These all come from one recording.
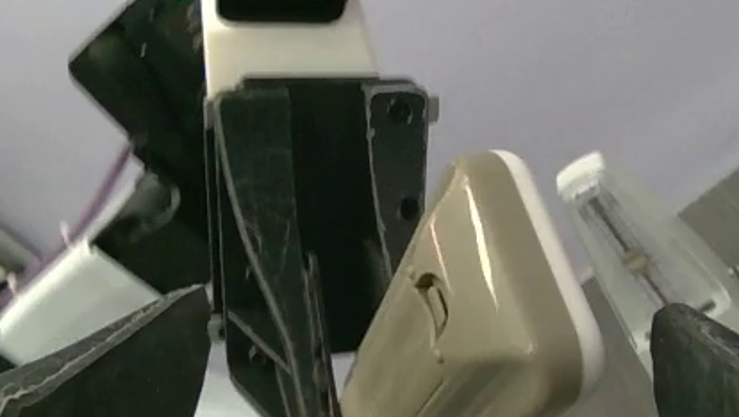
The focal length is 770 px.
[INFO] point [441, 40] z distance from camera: 0.720 meters
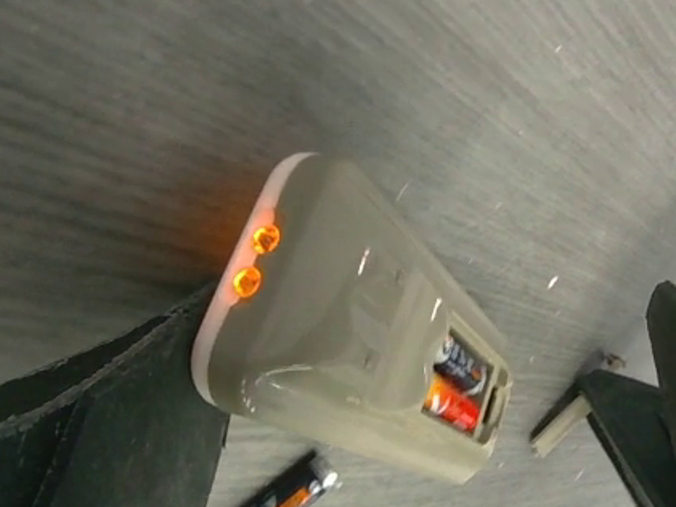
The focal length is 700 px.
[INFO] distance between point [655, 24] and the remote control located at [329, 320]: 0.164 meters
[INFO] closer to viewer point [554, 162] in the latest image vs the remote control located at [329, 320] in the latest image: the remote control located at [329, 320] in the latest image
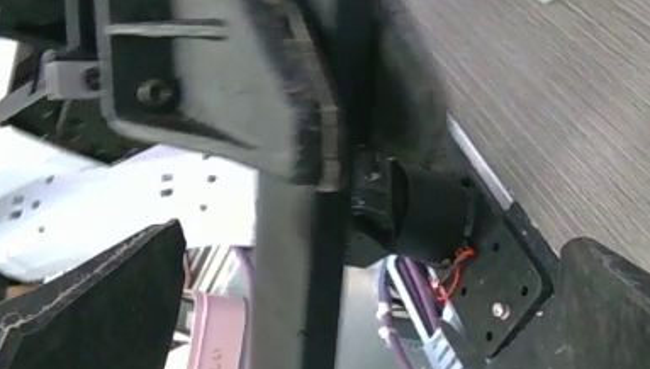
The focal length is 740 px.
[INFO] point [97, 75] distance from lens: 0.185 meters
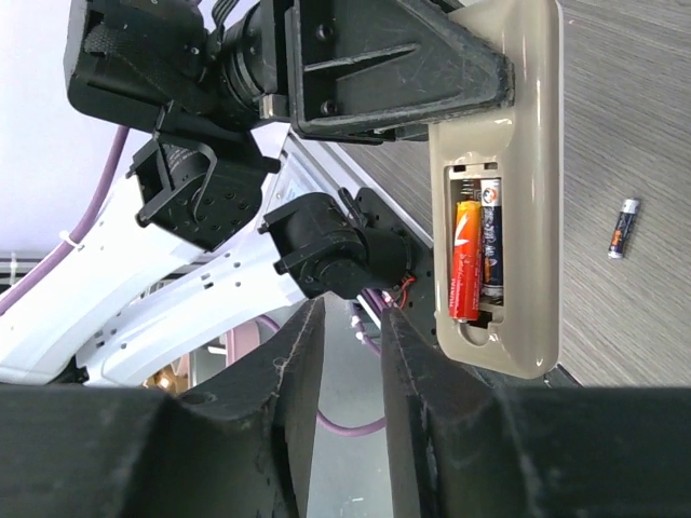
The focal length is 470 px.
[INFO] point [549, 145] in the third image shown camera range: 0.458 meters
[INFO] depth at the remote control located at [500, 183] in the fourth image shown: 0.154 meters
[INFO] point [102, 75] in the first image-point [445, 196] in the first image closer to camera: point [445, 196] in the first image
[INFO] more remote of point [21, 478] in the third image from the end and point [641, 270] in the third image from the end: point [641, 270] in the third image from the end
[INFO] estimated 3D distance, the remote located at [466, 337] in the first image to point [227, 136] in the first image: 0.129 meters
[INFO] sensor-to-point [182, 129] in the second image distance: 0.132 meters
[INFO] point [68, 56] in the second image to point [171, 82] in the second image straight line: 0.017 meters
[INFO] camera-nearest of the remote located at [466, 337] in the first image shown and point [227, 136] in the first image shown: the remote located at [466, 337] in the first image shown
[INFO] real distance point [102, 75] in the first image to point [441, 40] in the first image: 0.444 meters
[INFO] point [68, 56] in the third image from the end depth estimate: 0.114 meters
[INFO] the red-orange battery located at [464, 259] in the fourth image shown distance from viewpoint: 0.165 meters
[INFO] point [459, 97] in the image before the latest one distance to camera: 0.551 meters
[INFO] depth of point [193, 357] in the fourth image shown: 0.881 meters
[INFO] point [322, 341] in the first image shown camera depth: 0.226 meters
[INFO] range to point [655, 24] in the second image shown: 0.212 meters
